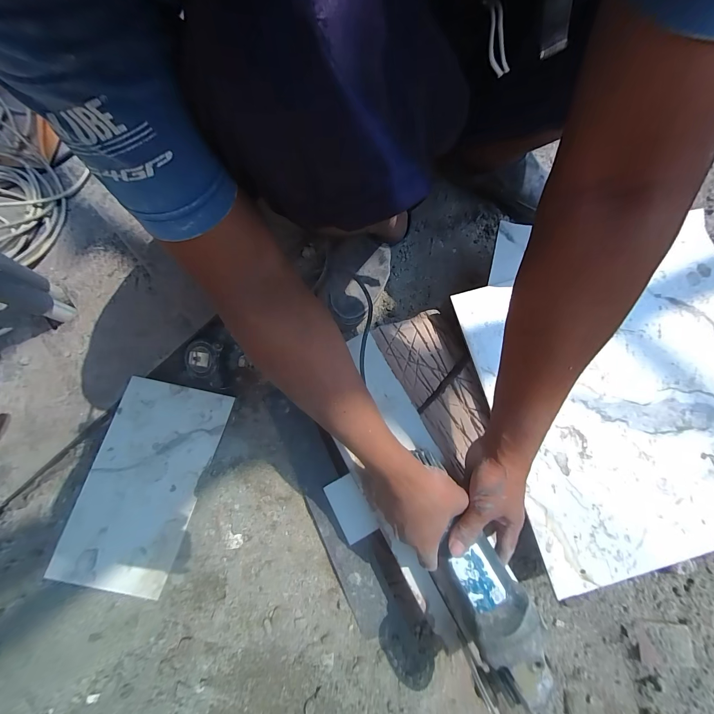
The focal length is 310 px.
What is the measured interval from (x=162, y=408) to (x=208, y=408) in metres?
0.070

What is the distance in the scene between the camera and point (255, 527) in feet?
1.563

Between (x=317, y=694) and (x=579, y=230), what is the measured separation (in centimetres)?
66.5

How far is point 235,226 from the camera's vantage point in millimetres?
245

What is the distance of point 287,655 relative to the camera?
1.491ft

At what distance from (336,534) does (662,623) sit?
0.474 m

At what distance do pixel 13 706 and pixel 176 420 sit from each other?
16.28 inches

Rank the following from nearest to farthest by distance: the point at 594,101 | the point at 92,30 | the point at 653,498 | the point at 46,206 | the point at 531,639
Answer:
1. the point at 92,30
2. the point at 594,101
3. the point at 531,639
4. the point at 653,498
5. the point at 46,206

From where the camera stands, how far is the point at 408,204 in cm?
16.6

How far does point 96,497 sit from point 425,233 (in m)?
0.681

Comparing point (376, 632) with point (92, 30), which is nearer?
point (92, 30)

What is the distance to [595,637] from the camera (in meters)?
0.449

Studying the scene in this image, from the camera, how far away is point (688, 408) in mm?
417

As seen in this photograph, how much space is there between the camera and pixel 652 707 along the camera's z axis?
16.66 inches

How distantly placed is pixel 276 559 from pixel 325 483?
0.445ft

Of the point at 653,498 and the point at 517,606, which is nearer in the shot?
the point at 517,606

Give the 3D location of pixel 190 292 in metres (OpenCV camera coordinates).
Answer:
(-0.289, -0.111, 0.542)

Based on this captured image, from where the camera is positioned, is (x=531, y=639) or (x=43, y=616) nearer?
(x=531, y=639)

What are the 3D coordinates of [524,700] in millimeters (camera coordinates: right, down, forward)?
(161, 330, 301)

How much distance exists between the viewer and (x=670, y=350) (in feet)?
1.417

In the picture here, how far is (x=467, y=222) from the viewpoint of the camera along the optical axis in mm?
587

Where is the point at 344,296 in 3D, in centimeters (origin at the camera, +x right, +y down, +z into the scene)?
(-2.1, -9.9, 51.3)

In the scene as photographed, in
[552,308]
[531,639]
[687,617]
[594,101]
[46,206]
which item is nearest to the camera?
[594,101]
